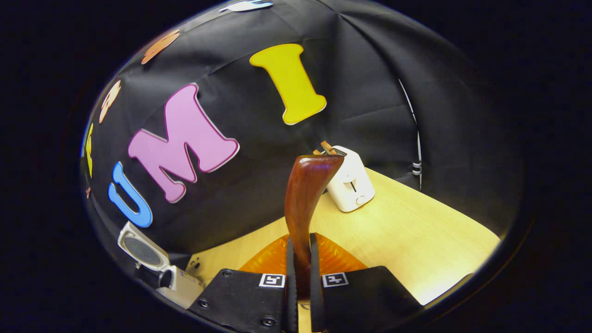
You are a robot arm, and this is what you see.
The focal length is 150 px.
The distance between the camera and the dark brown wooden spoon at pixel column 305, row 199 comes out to 0.089 m.
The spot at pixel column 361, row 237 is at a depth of 0.298 m.
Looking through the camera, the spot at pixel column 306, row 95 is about 0.399 m away.
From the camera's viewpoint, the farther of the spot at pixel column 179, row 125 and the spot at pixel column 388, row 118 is the spot at pixel column 388, row 118.
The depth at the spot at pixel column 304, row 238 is 0.102 m.
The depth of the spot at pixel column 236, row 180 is 0.452 m.
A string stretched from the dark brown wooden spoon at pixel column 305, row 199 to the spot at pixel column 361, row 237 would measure 0.306 m.
